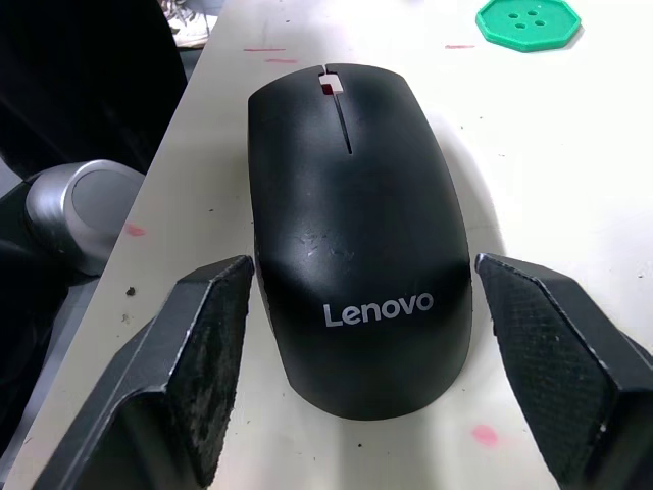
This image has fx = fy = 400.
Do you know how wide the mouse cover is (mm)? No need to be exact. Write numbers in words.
sixty millimetres
